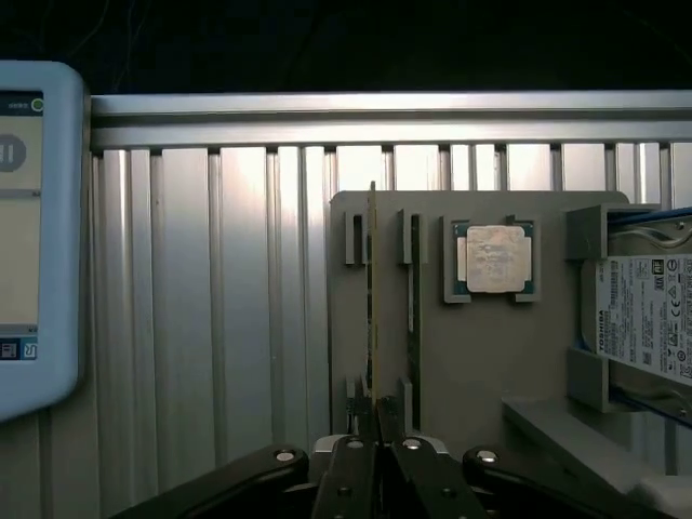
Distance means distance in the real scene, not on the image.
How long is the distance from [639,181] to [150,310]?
356mm

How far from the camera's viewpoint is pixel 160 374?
290mm

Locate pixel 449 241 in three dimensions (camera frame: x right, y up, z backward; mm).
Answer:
(68, 15, -278)

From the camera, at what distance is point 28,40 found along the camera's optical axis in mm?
1124

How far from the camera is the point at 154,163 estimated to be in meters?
0.30

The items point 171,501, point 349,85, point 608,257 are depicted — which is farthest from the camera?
point 349,85

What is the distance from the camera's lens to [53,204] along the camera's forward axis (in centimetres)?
25.7

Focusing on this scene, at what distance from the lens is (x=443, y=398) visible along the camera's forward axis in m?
0.29

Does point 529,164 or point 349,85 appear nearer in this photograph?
point 529,164

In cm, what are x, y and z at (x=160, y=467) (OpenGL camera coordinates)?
(-12.6, -13.9, -28.9)

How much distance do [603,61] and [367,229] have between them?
122.9 cm

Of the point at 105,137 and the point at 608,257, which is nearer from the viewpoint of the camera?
the point at 608,257

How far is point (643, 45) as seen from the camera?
45.58 inches

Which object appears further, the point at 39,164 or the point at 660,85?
the point at 660,85

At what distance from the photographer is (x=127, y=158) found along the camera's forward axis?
0.957 ft

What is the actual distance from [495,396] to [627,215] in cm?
14.1

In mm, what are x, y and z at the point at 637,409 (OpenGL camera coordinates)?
(171, -84, -246)

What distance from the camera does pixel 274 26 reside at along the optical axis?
1086mm

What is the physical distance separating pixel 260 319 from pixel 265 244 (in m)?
0.05

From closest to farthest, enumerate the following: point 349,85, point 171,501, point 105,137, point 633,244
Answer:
1. point 171,501
2. point 633,244
3. point 105,137
4. point 349,85

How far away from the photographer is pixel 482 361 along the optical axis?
0.29 metres

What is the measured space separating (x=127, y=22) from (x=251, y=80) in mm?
383

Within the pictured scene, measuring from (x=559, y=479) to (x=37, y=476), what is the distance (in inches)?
13.25
